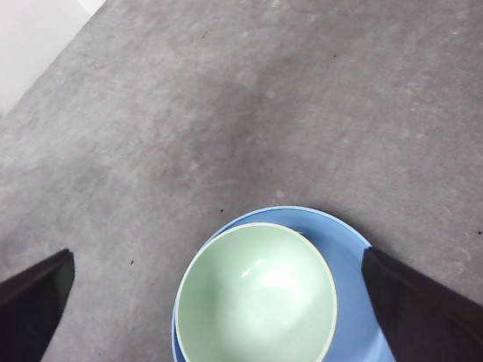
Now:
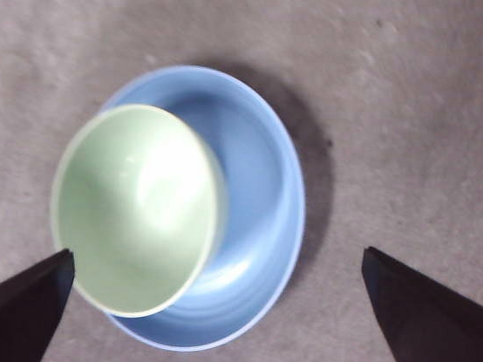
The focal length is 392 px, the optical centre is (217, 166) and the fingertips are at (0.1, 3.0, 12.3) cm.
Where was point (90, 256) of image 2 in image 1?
[197, 344]
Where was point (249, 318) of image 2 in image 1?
out of view
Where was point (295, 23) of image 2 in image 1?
[410, 208]
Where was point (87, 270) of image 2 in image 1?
[195, 354]
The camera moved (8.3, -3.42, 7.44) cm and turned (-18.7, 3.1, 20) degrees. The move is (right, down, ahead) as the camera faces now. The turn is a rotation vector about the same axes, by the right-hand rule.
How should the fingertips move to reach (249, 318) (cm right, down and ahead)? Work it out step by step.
Same point in image 1: out of view, so can't triangulate
Estimated depth ≈ 25.3 cm
Right of the camera = (x - centre x) * depth / focal length = (249 - 217) * 25.3 / 392 = 2.1 cm
Down from the camera = (y - centre y) * depth / focal length = (318 - 166) * 25.3 / 392 = 9.8 cm
From the fingertips = (right, down, depth) - fingertips = (2.1, 9.8, 25.3) - (0.1, 3.0, 12.3) = (2.0, 6.8, 13.0) cm
If I closed now, would that point be between the fingertips? no
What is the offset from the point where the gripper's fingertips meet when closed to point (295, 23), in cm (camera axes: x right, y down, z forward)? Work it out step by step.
Same point in image 1: (410, 208)
Lens distortion: small
With the camera's turn undone = (410, 208) rotated by (18.7, -3.1, -20) degrees = (373, 14)
Disparity in x = 373 - 295 = 78 px
Pixels from centre = 373 - 217 = 156 px
Depth = (focal length * move right - pixels from centre * move ahead) / disparity = (392 * 8.3 - 156 * 7.44) / 78 = (3253.6 - 1160.64) / 78 = 2092.96 / 78 = 26.8 cm
Right of the camera ≈ 5.2 cm
Down from the camera ≈ -9.7 cm
From the fingertips = (right, down, depth) - fingertips = (5.2, -9.7, 26.8) - (0.1, 3.0, 12.3) = (5.1, -12.7, 14.5) cm
If I closed now, would that point be between the fingertips? no
